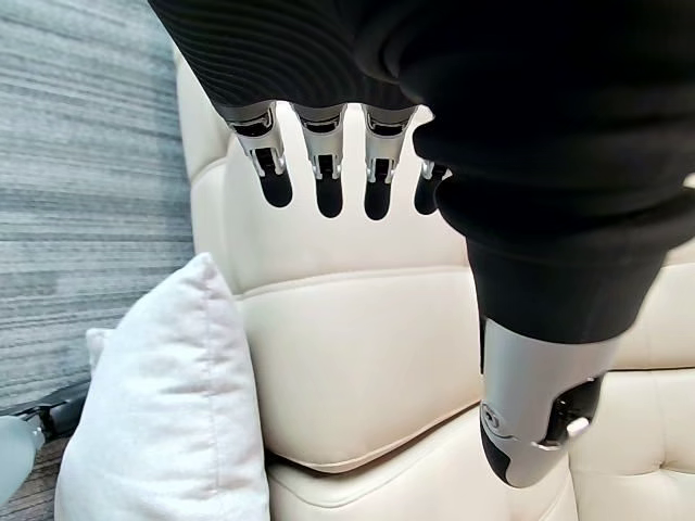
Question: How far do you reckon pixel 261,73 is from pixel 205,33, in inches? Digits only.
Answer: 0.5

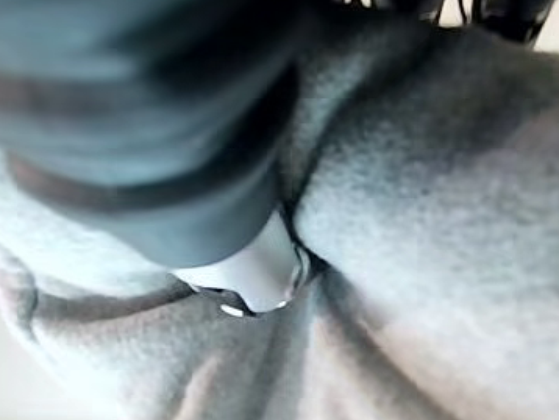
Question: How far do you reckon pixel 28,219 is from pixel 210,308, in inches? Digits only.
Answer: 1.4

